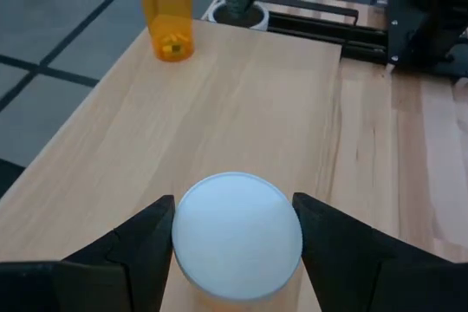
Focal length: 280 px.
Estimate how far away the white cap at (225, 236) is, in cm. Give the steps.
Real size ≈ 4.3 cm
Edge pixels: (172, 236), (302, 236)
Apparent size = 302 − 172 = 130 px
Distance from the camera = focal length × real size ÷ apparent size = 280 × 4.3 ÷ 130 = 9.3 cm
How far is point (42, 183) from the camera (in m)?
0.190
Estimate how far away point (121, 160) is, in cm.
19.9
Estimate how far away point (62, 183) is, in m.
0.190
